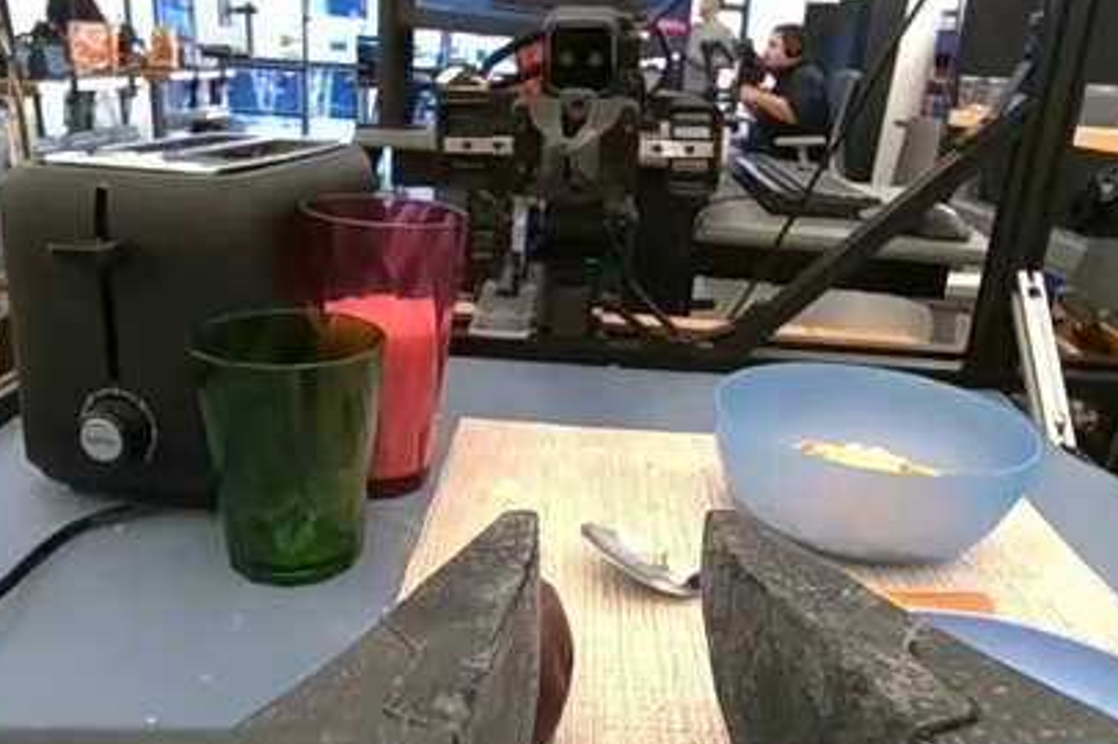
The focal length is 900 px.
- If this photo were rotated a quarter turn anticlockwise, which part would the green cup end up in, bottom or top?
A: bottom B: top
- A
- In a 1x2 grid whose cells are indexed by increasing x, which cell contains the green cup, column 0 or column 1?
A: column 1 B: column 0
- B
